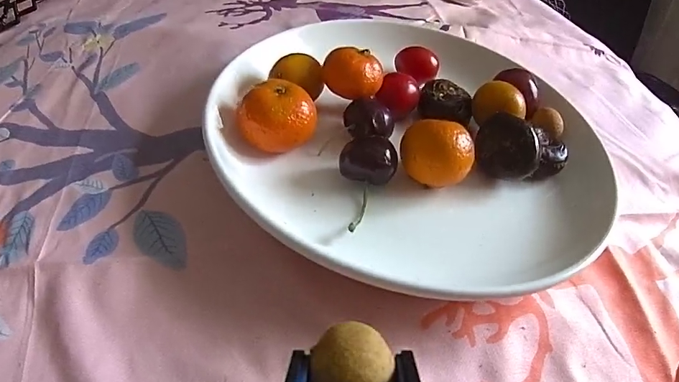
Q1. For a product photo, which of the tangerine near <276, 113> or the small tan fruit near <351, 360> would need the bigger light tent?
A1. the tangerine

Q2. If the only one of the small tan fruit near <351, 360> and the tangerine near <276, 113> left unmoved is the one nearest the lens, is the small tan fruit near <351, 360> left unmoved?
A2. yes

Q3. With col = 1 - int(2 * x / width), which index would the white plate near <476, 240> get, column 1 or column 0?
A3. column 0

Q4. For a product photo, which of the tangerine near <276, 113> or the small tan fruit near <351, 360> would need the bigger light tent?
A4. the tangerine

